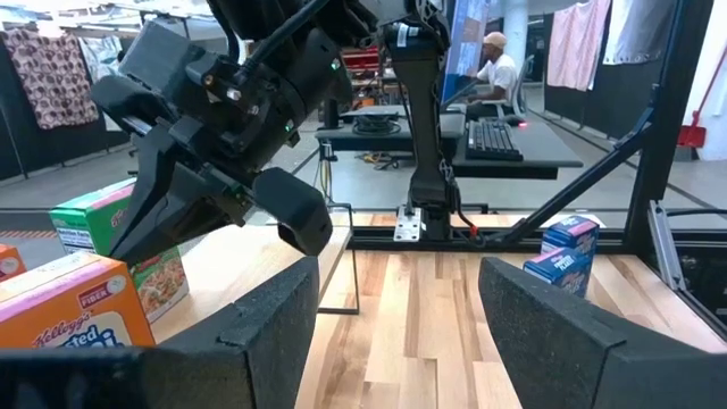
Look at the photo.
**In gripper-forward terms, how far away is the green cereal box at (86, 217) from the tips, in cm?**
16.1 centimetres

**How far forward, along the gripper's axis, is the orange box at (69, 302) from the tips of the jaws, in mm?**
57 millimetres

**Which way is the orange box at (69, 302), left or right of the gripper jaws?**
left

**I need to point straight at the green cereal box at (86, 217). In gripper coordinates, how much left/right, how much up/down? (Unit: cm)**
22.4 centimetres to the left, 4.6 centimetres down

